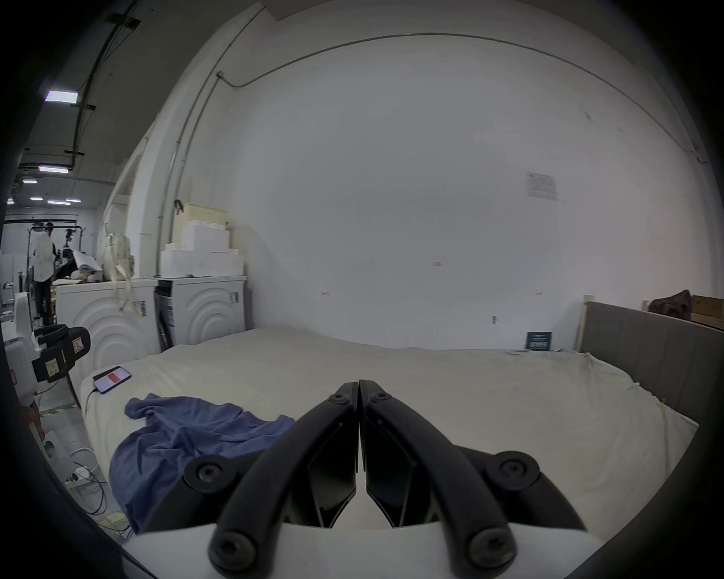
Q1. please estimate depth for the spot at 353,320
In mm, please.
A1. about 1257 mm

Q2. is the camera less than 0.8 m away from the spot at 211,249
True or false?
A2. false

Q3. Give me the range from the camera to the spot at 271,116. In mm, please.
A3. about 1371 mm

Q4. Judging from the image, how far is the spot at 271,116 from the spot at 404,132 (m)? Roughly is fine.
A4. about 1.23 m

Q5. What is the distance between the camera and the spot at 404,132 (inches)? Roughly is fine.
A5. about 43 in

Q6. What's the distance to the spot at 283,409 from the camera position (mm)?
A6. about 509 mm

